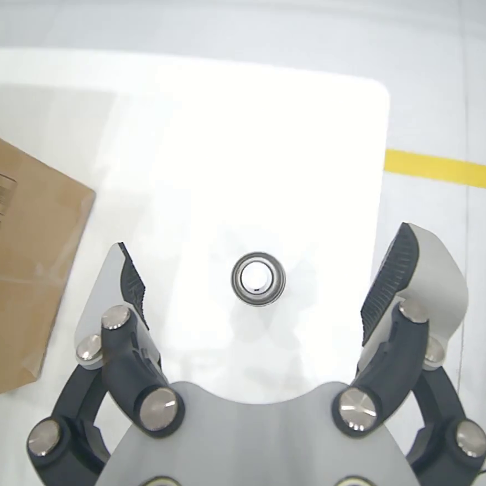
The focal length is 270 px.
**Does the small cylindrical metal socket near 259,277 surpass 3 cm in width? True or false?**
True

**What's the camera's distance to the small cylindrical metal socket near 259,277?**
19.7 cm

